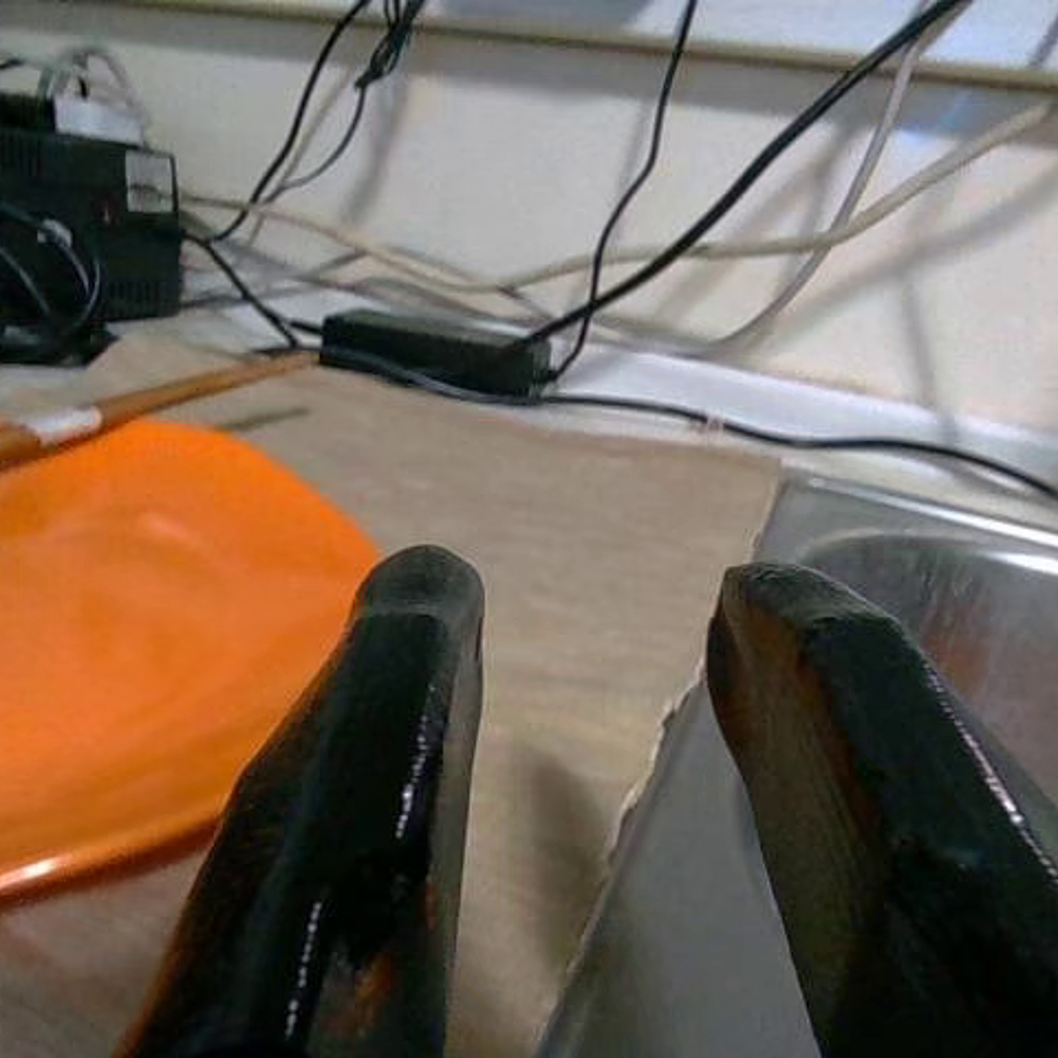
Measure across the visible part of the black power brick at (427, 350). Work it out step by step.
Physical size ≈ 14.1 cm
Edge pixels: (323, 332), (547, 371)
Apparent size = sqrt((547 - 323)^2 + (371 - 332)^2) = 227 px
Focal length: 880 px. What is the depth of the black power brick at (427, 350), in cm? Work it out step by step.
Distance = focal length * physical size / apparent size = 880 * 14.1 / 227 = 54.7 cm
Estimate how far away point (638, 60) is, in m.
0.501
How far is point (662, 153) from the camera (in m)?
0.510
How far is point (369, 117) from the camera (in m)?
0.577
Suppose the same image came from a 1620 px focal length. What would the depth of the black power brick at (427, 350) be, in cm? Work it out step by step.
Distance = focal length * physical size / apparent size = 1620 * 14.1 / 227 = 100.6 cm
